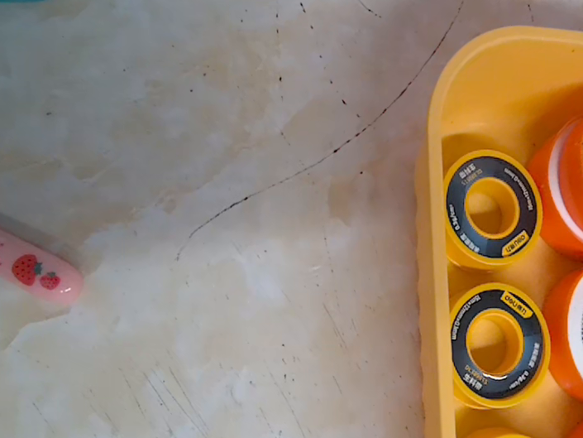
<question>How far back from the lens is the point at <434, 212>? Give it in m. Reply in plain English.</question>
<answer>Seen from the camera, the point at <434, 212> lies at a depth of 0.210 m.</answer>
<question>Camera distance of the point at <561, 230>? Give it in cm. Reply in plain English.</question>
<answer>The point at <561, 230> sits 25.1 cm from the camera.</answer>
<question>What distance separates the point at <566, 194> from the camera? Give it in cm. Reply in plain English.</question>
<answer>In camera coordinates, the point at <566, 194> has a depth of 24.7 cm.</answer>
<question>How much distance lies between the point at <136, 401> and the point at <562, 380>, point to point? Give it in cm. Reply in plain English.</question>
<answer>The real-world distance between the point at <136, 401> and the point at <562, 380> is approximately 19.1 cm.</answer>
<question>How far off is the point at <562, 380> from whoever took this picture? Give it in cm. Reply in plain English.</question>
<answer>From where the picture was taken, the point at <562, 380> is about 24.1 cm away.</answer>
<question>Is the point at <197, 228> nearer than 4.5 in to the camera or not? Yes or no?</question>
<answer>no</answer>
